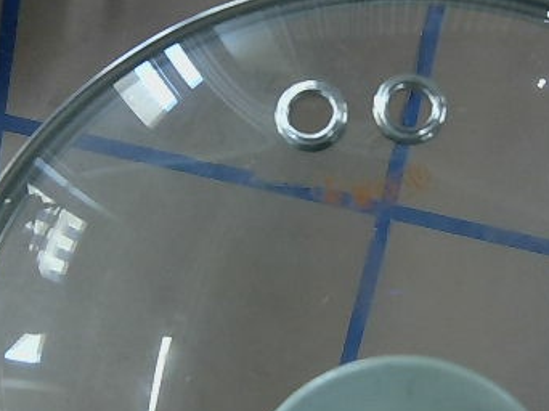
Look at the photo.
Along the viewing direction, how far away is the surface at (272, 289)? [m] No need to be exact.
0.36 m or so.
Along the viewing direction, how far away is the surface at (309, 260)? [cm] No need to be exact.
Maybe 39 cm.
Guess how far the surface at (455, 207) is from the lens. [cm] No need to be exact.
It's 38 cm away.
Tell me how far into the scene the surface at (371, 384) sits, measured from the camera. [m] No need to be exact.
Estimated at 0.15 m.
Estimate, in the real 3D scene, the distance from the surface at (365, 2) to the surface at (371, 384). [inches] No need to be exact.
Around 4 in, point to point.
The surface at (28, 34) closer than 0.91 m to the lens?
yes
